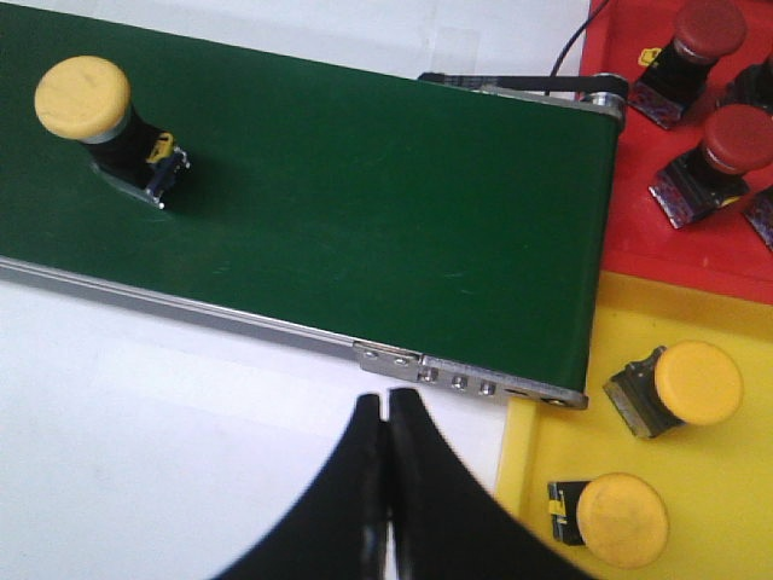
You point straight at the yellow tray near x=725, y=485 after moving 18.1 cm to the right and 14.9 cm down.
I need to move sideways to line up with the red tray near x=737, y=242, and the move is 21.1 cm to the right.
The remaining forward travel before the fingers are even with the yellow tray near x=725, y=485 is 16.8 cm.
The red tray near x=737, y=242 lies ahead of the gripper tips, along the gripper axis, by 25.3 cm.
